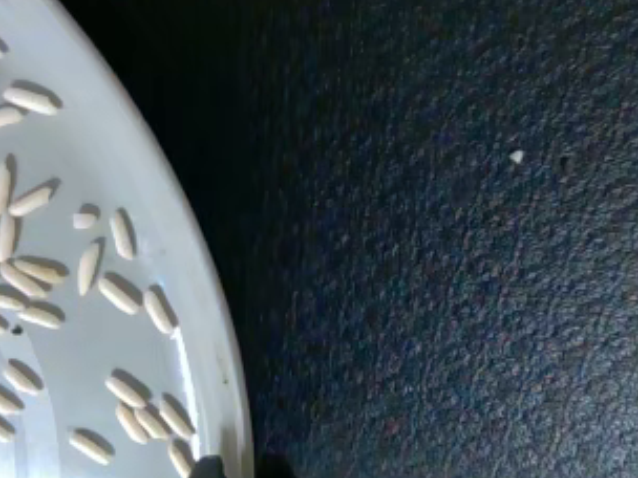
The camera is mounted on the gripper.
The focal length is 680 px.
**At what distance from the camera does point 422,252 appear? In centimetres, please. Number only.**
9.7

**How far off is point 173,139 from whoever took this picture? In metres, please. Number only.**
0.094

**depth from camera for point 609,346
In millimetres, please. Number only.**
100

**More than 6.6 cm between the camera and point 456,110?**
yes

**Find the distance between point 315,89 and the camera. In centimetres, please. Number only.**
9.2

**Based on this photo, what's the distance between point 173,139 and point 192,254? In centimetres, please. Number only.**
1.6

